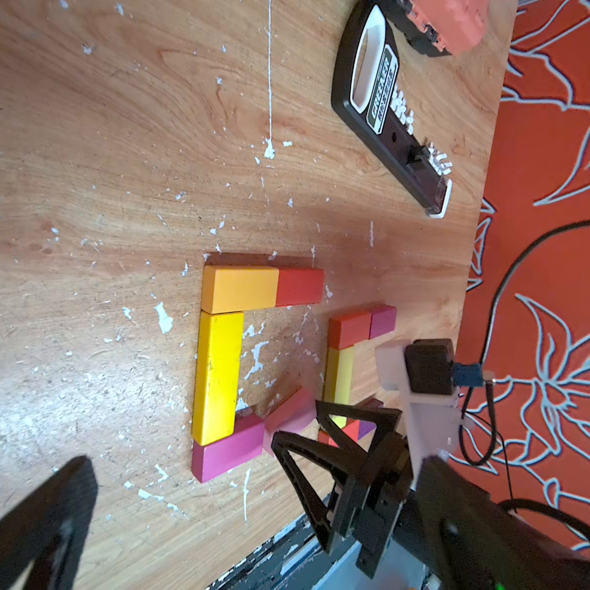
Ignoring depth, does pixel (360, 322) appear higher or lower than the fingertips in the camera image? higher
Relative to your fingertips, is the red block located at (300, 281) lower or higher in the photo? higher
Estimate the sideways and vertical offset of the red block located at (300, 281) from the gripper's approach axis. 0.038 meters right, 0.034 meters down
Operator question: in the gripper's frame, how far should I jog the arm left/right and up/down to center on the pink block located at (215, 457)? 0.029 meters left, 0.131 meters down
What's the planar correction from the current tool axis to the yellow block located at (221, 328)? 0.023 meters left, 0.041 meters down
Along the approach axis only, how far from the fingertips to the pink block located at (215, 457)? 0.104 meters
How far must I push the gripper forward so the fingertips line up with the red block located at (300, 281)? 0.187 meters
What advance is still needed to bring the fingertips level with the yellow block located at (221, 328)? 0.131 meters
